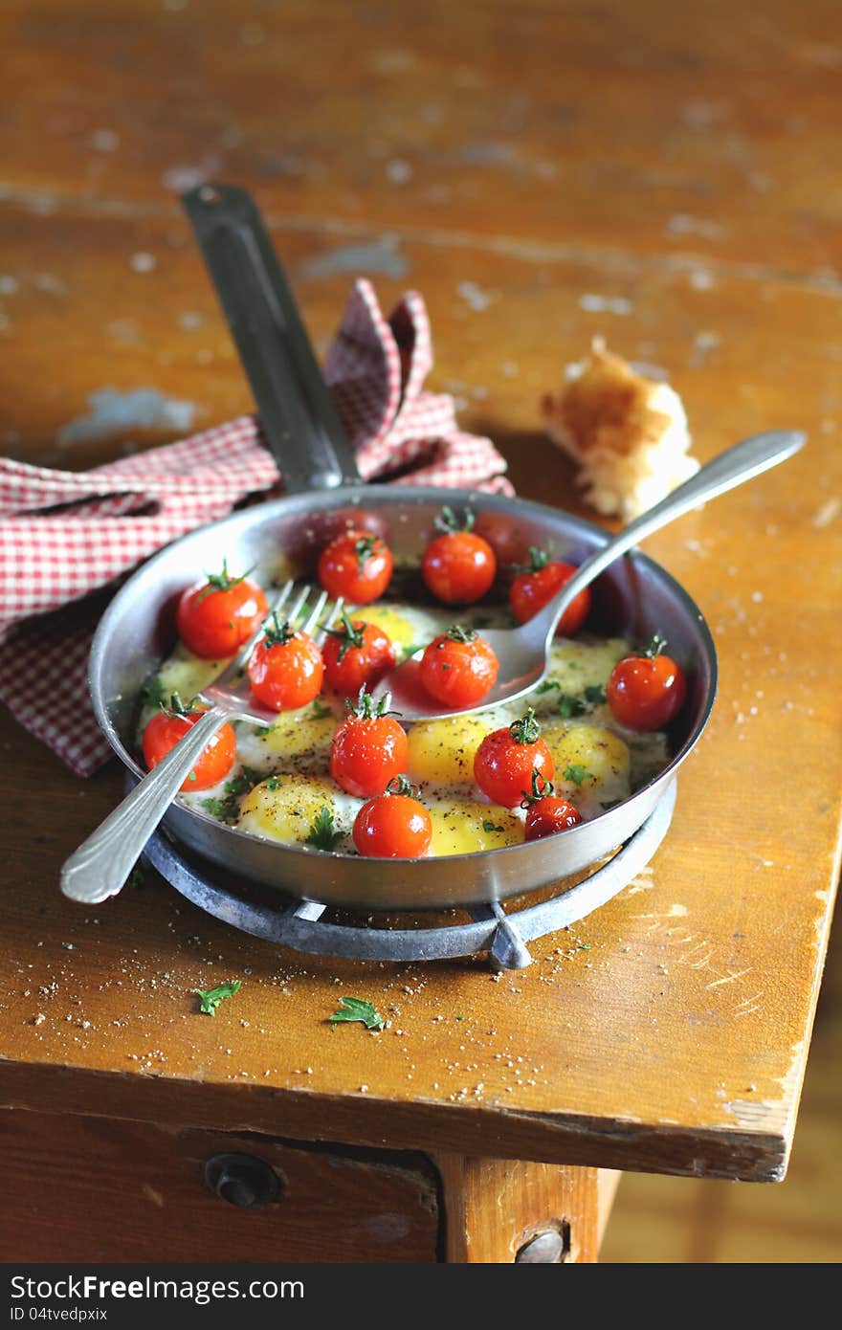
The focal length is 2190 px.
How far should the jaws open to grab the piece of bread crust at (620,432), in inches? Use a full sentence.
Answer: Side to side, the width of the piece of bread crust at (620,432) is about 2.1 inches.
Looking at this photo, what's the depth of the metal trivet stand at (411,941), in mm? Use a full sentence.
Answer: From the lens, the metal trivet stand at (411,941) is about 726 millimetres away.
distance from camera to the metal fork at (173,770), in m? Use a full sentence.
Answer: The camera is separated from the metal fork at (173,770) by 0.723 metres.
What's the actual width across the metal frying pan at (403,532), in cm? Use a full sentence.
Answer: The width across the metal frying pan at (403,532) works out to 18.4 centimetres.
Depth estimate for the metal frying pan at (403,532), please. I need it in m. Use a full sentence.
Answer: The camera sees the metal frying pan at (403,532) at a depth of 0.882 metres.
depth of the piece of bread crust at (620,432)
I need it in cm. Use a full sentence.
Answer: In camera coordinates, the piece of bread crust at (620,432) has a depth of 94.0 centimetres.
